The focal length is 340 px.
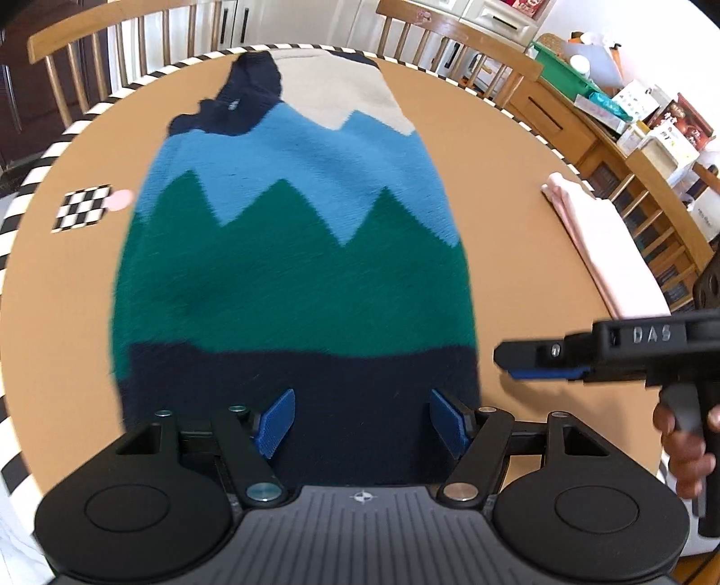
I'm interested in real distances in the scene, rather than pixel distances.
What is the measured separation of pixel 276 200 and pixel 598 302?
1.282ft

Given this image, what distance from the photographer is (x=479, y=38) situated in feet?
2.079

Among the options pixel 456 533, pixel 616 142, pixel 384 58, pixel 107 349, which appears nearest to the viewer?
pixel 456 533

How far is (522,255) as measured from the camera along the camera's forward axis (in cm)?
34.3

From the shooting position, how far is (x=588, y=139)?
28.62 inches

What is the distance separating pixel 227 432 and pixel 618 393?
0.394m

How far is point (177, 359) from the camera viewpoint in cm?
18.1

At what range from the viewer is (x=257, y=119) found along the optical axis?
29.4cm

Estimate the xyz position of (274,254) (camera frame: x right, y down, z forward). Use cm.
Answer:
(-6.1, -4.2, 23.1)

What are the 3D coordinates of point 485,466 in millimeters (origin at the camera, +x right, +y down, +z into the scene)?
(28, 35, 68)

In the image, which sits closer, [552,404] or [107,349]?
[107,349]

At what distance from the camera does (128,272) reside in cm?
19.5

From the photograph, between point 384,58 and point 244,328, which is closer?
point 244,328

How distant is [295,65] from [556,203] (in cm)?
43.1

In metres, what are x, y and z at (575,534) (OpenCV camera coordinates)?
(0.040, 0.041, 0.043)

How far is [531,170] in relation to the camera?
466 mm

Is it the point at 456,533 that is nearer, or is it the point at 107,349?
the point at 456,533

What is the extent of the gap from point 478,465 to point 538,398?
0.226 metres

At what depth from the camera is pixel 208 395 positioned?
177 millimetres

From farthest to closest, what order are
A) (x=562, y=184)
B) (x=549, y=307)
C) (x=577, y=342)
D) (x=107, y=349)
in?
(x=562, y=184)
(x=549, y=307)
(x=107, y=349)
(x=577, y=342)

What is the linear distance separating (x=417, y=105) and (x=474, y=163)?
154 mm

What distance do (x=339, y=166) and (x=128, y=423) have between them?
269mm

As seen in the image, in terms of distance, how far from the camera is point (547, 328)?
30.0 centimetres
